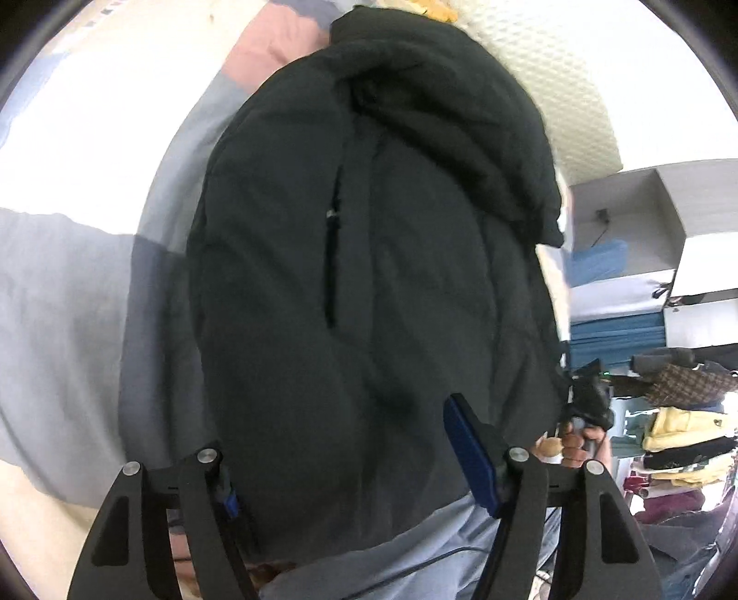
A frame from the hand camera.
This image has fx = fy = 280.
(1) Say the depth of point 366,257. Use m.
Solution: I'd say 0.171 m.
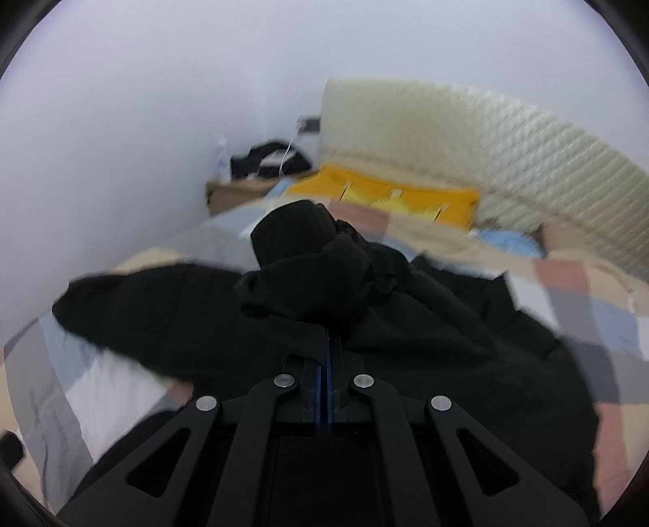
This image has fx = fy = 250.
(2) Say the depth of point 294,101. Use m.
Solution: I'd say 1.079 m.
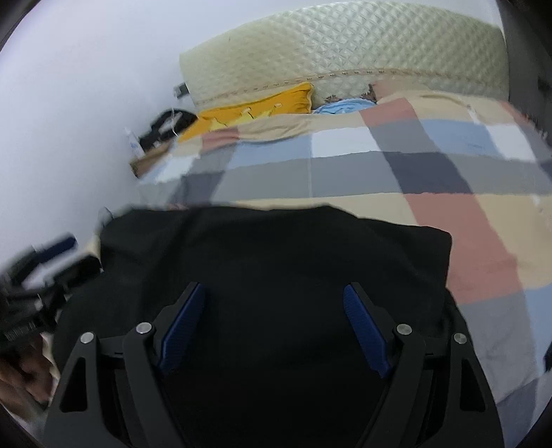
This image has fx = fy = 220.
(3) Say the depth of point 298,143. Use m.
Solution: I'd say 0.629 m.
